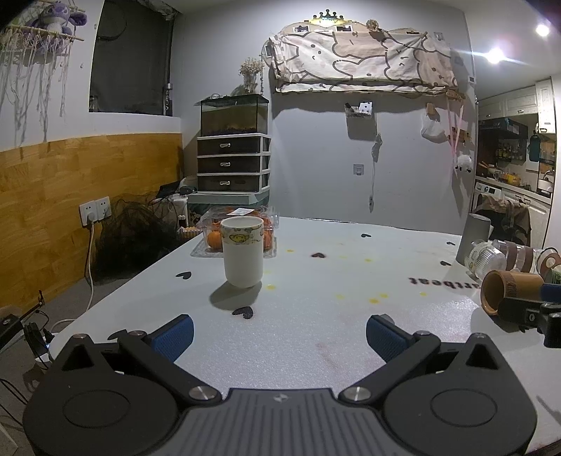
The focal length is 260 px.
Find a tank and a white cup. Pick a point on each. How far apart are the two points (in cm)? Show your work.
Tank: at (240, 114), depth ≈ 111.3 cm
White cup: at (242, 233), depth ≈ 36.1 cm
Gap across the image ≈ 65.7 cm
Depth gap = 111.3 - 36.1 = 75.2 cm
Straight-line distance = sqrt(gap across the image^2 + depth gap^2) = sqrt(65.7^2 + 75.2^2) = 99.9 cm
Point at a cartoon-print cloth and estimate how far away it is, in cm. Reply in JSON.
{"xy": [404, 60], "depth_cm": 93.4}
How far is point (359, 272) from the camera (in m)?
0.463
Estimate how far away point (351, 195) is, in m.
1.311
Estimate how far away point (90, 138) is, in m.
0.767
